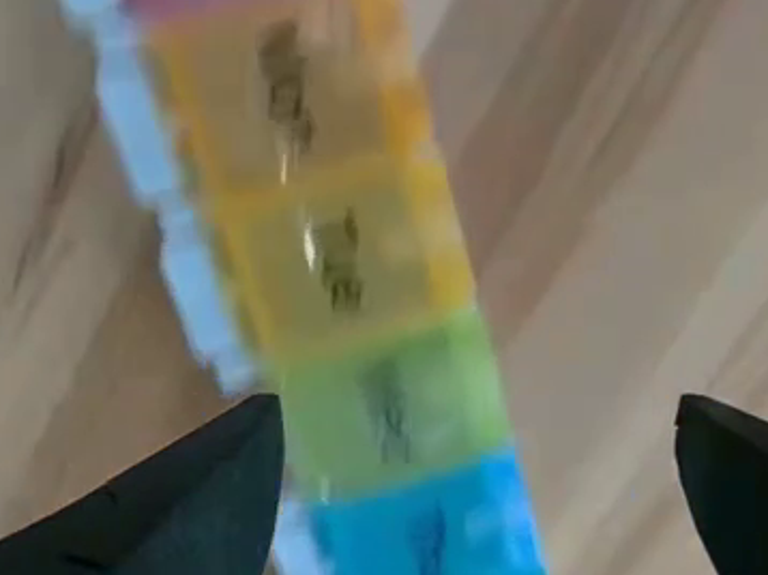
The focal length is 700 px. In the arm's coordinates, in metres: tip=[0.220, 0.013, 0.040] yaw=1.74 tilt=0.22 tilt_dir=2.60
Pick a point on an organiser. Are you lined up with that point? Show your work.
Organiser: at (348, 322)
Spot straight below the gripper: (437, 327)
Offset right in the image ≈ -0.021 m
Offset up in the image ≈ 0.009 m
Image right, in the arm's axes = (cos(yaw), sin(yaw)) = (cos(1.74), sin(1.74)) = (-0.168, 0.986)
Image up, in the arm's axes = (-sin(yaw), cos(yaw)) = (-0.986, -0.168)
Move = offset right × image right + offset up × image up = -0.021 × (-0.168, 0.986) + 0.009 × (-0.986, -0.168) = (-0.005, -0.022) m
Target = tip + move = (0.220, 0.013) + (-0.005, -0.022) = (0.215, -0.009) m
Length of the move = √((-0.005)² + (-0.022)²) = 0.023 m
Lined up (within 0.02 m)? 0.023 ≥ 0.02, so no
